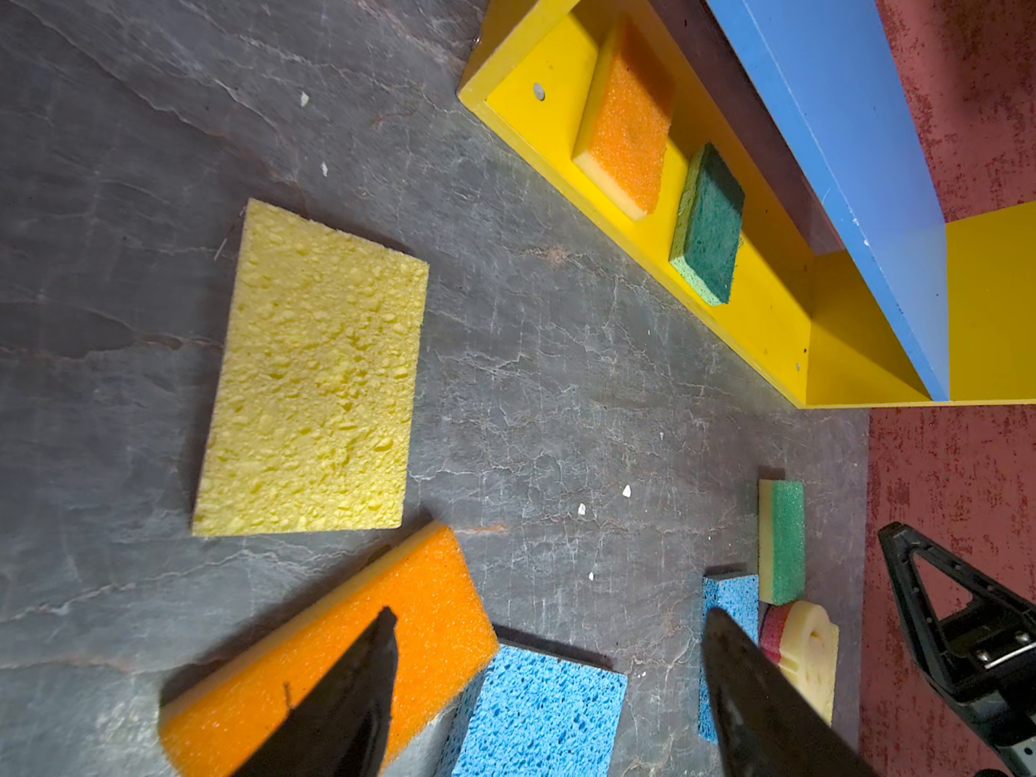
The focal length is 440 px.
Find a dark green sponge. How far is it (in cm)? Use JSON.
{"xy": [712, 201], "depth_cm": 37.8}
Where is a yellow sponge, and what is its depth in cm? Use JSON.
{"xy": [306, 449], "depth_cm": 17.8}
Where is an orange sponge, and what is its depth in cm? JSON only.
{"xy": [626, 122], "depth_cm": 30.2}
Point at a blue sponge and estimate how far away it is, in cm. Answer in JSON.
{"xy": [535, 721], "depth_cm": 24.6}
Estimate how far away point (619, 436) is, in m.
0.328
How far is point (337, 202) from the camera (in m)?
0.206
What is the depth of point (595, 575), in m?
0.302
